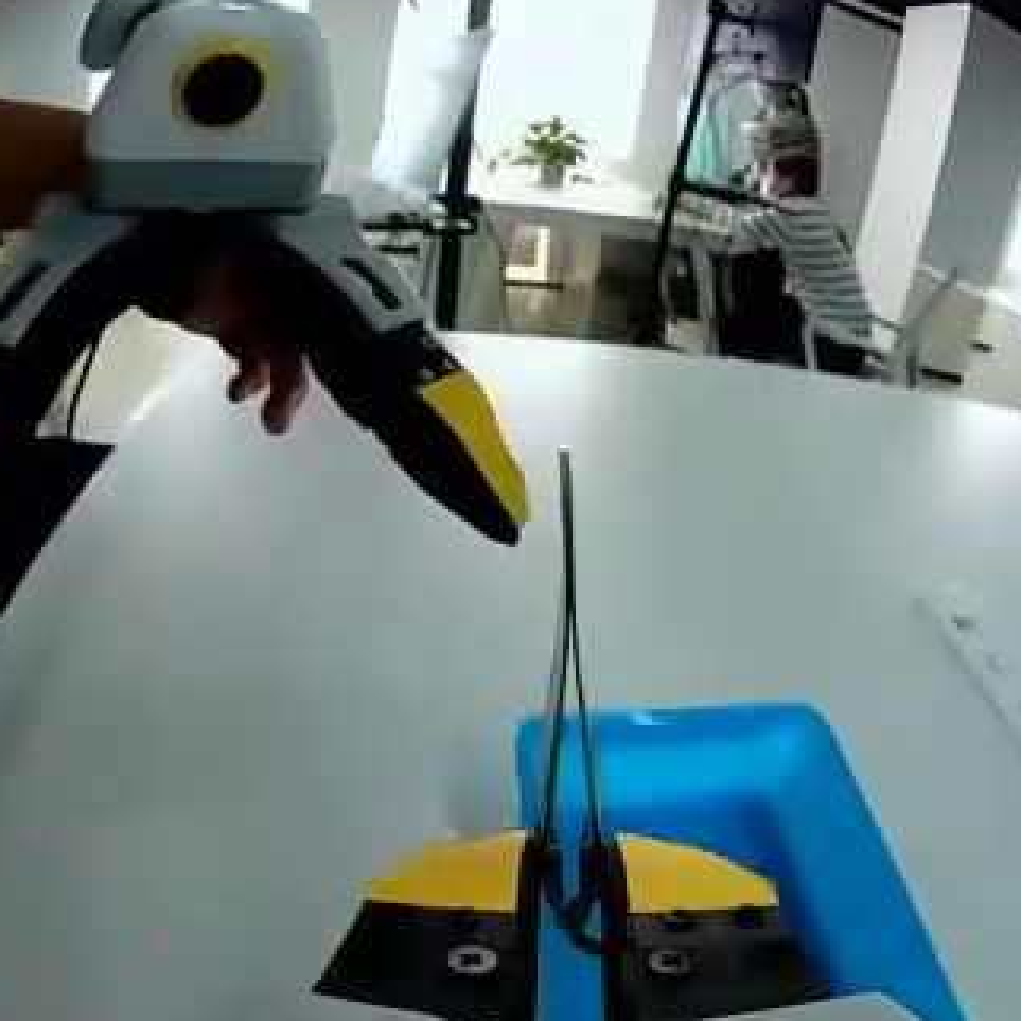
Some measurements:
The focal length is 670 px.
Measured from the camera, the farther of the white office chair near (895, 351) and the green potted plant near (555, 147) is the green potted plant.
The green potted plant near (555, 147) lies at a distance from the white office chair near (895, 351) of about 1.846 meters.
